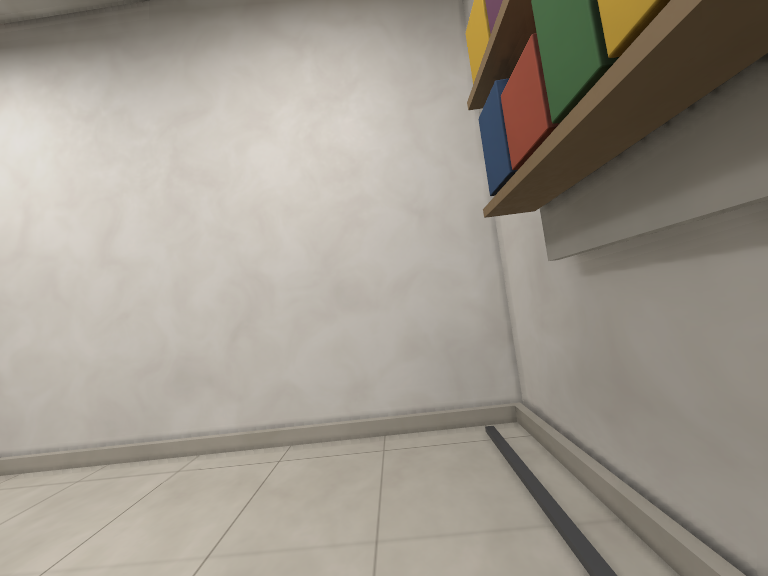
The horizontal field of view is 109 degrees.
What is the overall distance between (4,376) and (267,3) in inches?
128.29

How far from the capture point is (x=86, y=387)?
1.896m

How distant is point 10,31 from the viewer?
2109mm

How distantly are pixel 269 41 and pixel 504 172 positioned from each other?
86.50 inches

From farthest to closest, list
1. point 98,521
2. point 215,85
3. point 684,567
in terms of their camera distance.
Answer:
point 215,85, point 98,521, point 684,567

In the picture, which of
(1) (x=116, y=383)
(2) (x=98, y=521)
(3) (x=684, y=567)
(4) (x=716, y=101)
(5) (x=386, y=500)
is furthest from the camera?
(1) (x=116, y=383)

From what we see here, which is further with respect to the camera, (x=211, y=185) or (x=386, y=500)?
(x=211, y=185)

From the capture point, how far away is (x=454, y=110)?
1924 millimetres

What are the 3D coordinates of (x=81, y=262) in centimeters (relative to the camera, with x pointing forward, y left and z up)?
(195.9, 215.0, 18.1)

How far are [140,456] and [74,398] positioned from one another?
65.5cm

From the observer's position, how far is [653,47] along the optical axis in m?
0.375

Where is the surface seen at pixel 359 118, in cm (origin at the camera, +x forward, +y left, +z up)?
(194.8, 17.3, 119.8)

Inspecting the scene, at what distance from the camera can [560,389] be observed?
1.326 m

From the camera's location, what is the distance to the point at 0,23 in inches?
83.16

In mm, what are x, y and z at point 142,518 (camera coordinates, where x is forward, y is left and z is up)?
(1215, 1065, -1016)

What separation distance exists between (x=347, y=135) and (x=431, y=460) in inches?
82.09

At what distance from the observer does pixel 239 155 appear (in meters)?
1.966

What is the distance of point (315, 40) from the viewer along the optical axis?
2.002 meters

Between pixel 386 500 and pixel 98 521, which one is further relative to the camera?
pixel 98 521

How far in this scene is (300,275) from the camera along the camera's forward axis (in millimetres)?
1889

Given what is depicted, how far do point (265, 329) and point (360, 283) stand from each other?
71.8 cm

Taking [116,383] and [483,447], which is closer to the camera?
[483,447]

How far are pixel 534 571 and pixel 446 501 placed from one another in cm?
36.5
